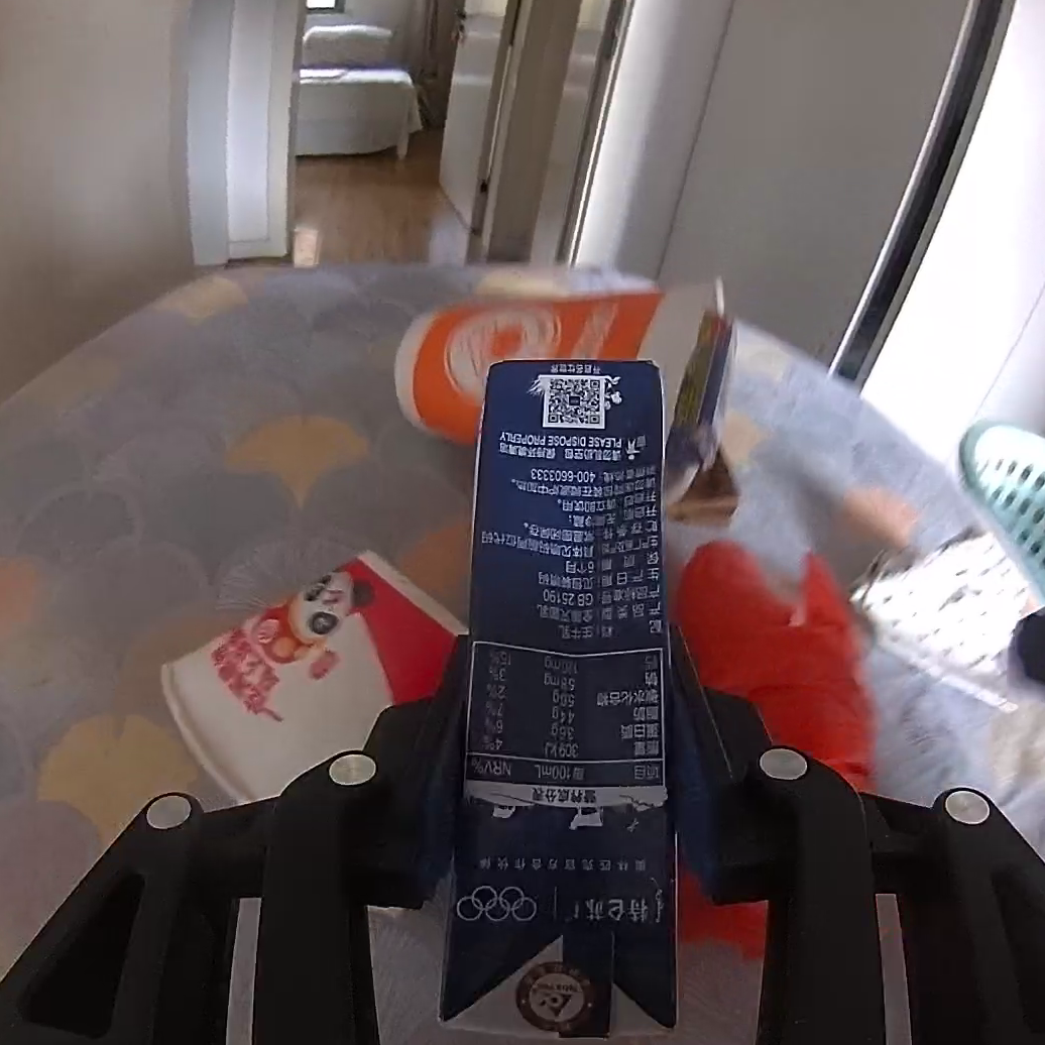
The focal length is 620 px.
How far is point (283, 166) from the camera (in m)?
1.867
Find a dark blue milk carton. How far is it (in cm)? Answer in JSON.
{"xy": [562, 924], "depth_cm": 7.9}
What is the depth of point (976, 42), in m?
0.426
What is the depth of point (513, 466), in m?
0.126
